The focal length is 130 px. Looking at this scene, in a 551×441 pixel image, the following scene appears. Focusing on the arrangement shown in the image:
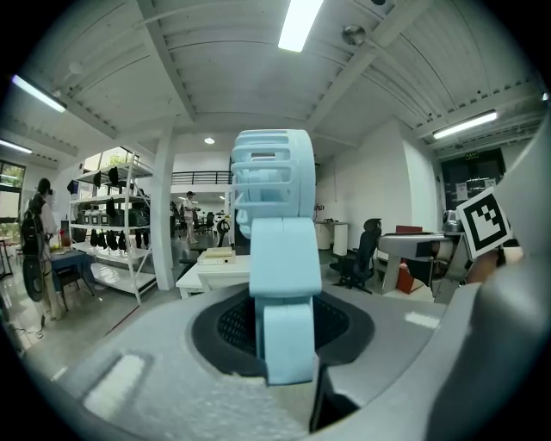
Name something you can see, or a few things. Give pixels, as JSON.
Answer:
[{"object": "fan", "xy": [275, 250]}]

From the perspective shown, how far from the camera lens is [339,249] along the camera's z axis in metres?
2.571

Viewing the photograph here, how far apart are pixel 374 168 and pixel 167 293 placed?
4163mm

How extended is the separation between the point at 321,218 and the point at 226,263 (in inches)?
133.62

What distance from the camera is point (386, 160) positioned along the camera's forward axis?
1.785 metres

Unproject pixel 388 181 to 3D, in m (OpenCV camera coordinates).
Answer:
(1.942, -0.612, 1.813)

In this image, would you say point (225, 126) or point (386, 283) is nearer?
point (386, 283)

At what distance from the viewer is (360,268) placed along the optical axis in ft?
4.721

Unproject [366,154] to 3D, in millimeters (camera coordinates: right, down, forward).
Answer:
(1822, -1268, 2206)

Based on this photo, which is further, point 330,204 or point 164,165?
point 330,204

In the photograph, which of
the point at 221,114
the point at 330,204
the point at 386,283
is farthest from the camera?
the point at 330,204

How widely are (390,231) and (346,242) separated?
93.6 cm

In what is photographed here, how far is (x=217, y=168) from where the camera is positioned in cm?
616.1

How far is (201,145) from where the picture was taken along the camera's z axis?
5169mm

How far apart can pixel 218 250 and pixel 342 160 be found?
3.310m

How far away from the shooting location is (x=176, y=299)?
136.9 cm

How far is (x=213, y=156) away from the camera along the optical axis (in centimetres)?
606.1

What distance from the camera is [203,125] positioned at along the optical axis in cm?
164.4
